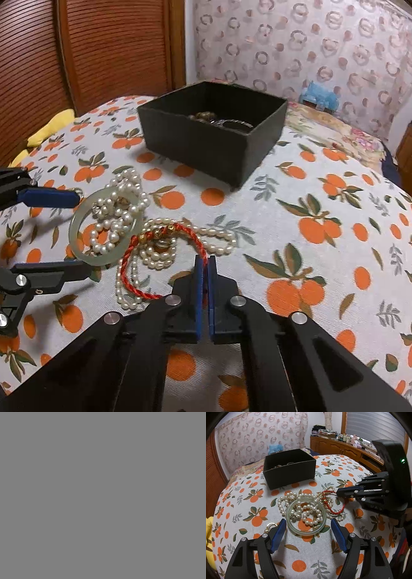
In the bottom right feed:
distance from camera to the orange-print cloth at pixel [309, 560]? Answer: 3.7 in
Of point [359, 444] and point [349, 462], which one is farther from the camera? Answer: point [359, 444]
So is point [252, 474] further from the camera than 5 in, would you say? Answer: yes
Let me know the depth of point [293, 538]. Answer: 4.6 in
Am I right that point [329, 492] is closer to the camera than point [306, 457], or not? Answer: yes
